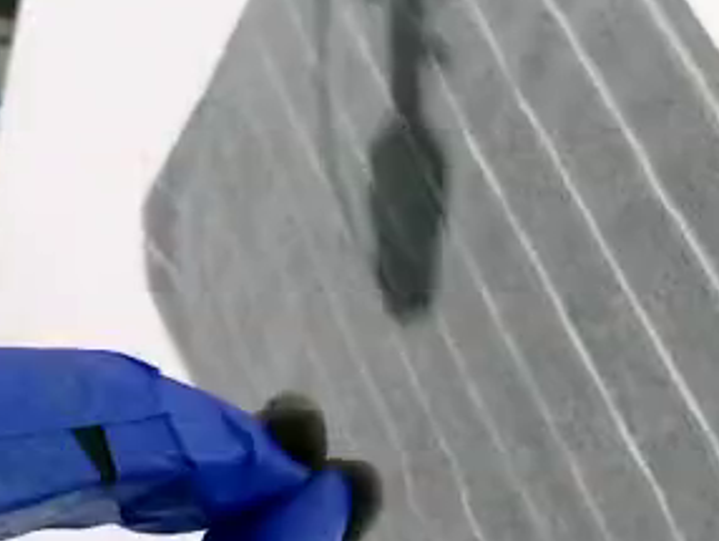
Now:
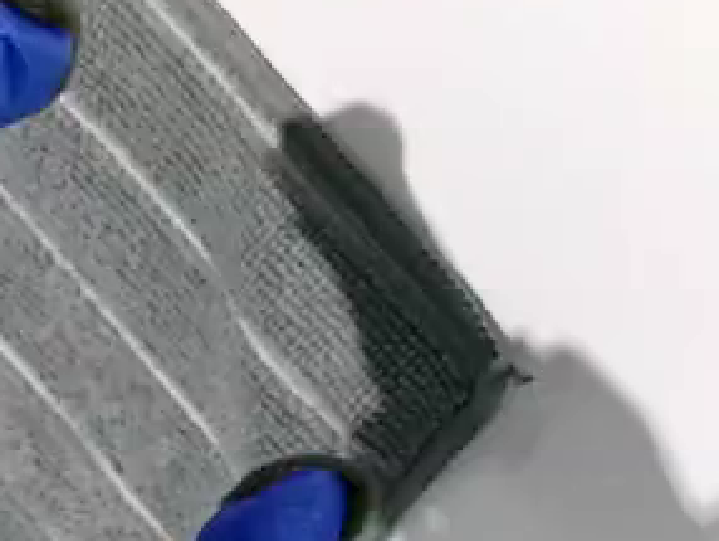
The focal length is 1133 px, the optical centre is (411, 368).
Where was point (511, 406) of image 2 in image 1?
out of view
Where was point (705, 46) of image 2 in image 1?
out of view
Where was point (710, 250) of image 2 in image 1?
out of view
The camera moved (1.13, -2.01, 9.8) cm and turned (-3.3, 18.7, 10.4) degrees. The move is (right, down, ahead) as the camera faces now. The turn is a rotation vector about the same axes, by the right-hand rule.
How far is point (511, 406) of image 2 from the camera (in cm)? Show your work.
In image 1: out of view, so can't triangulate
Estimated depth ≈ 17.2 cm
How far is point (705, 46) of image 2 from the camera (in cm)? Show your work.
In image 1: out of view, so can't triangulate
Estimated depth ≈ 14.3 cm
